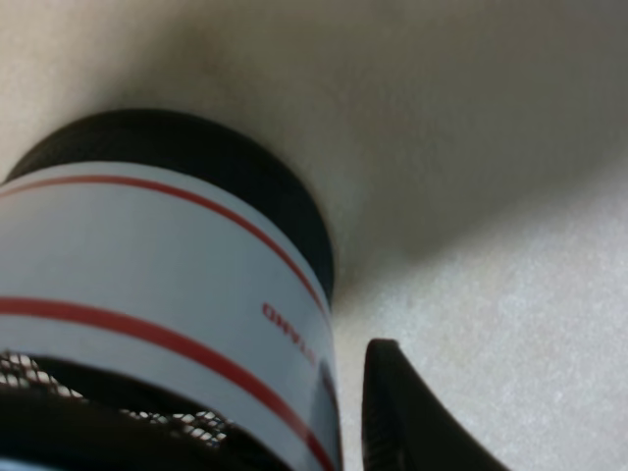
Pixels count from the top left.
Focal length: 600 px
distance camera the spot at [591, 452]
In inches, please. ~7.5 inches.
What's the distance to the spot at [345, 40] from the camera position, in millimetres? ~124 millimetres.
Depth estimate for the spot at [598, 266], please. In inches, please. ~6.1 inches.
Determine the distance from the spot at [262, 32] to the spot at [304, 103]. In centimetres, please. ~1.7 centimetres.
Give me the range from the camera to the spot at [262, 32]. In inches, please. ~4.8 inches.
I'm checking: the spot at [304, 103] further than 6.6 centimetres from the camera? Yep.
